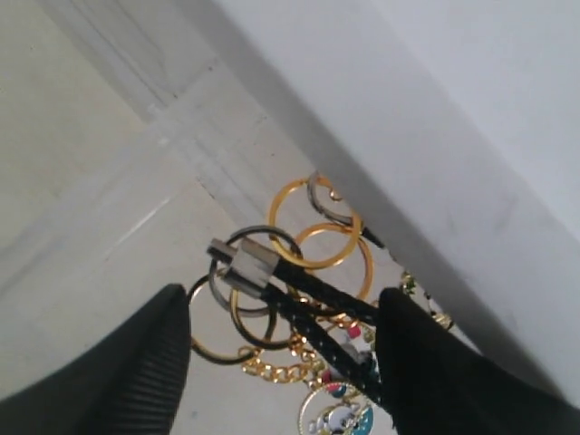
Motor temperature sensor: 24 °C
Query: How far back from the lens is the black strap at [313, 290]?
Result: approximately 13.2 centimeters
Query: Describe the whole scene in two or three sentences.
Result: A cluster of gold-coloured and dark rings lies tangled with black strips and a gold-coloured chain, with a few small colourful pieces nearby. A broad white edge runs diagonally across the upper right, and a clear strip lies at the left. Two dark, blurry gripper fingers reach in from the bottom.
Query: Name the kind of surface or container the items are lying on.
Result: A pale, smooth surface beside a raised white edge
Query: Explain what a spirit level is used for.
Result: A spirit level is used to check whether a surface is perfectly horizontal or vertical.
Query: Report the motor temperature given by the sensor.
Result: 24 °C
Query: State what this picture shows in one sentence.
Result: Two dark gripper fingers are near a small jumble of metal rings, gold-coloured chain and black strips on a pale surface.
